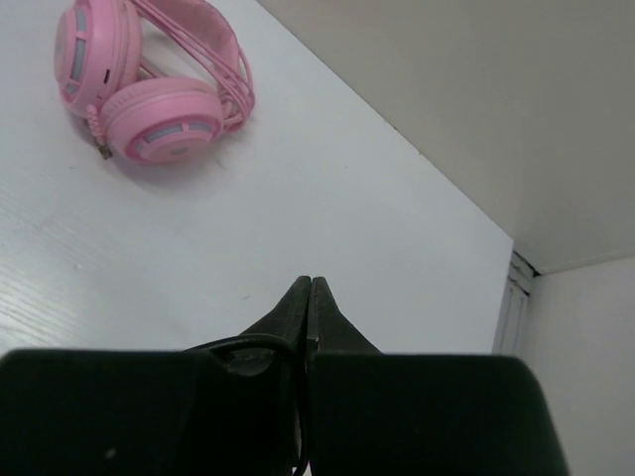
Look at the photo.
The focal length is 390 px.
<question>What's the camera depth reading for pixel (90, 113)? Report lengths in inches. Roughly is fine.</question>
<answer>12 in</answer>
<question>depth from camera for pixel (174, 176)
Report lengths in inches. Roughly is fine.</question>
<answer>16 in</answer>
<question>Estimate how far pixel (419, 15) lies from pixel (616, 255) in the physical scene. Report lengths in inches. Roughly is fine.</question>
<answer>19 in</answer>
